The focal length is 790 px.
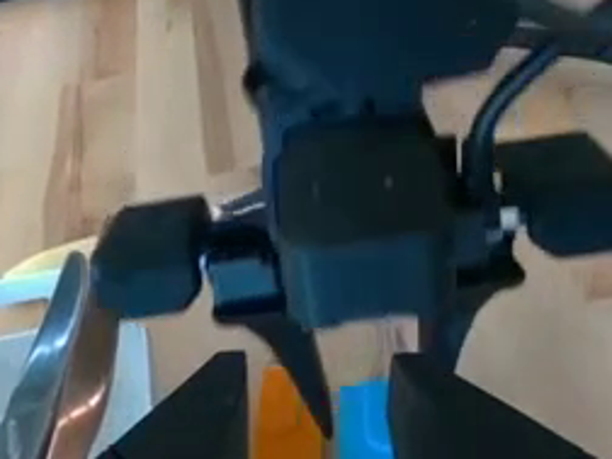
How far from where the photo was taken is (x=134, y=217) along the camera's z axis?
0.289 metres

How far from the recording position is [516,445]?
77mm

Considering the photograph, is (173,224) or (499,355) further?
(499,355)

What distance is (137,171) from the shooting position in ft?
1.594

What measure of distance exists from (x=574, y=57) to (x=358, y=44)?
0.359 metres

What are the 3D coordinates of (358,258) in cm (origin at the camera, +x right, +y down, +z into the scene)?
(1.3, 0.7, 20.1)

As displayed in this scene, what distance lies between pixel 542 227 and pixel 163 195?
0.872 ft

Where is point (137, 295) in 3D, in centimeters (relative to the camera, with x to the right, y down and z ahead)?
(-5.9, 2.3, 26.8)

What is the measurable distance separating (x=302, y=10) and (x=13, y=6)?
22.15 inches

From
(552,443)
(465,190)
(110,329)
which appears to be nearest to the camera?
(552,443)

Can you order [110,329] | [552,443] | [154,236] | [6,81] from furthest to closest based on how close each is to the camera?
[6,81], [110,329], [154,236], [552,443]

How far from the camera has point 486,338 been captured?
1.214 feet

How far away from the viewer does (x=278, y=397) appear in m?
0.356

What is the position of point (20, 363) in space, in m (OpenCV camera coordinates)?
(-0.131, 0.061, 0.351)

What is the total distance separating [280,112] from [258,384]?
0.568 ft

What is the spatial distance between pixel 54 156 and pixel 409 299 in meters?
0.365

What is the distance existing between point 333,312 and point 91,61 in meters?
0.433

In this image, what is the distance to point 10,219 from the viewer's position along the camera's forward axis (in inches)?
18.54

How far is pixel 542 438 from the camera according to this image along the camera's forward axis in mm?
80

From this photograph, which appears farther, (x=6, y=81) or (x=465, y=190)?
(x=6, y=81)

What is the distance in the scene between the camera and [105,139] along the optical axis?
1.687 feet

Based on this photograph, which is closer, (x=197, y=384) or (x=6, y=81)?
(x=197, y=384)

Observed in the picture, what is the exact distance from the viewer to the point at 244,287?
0.909 ft
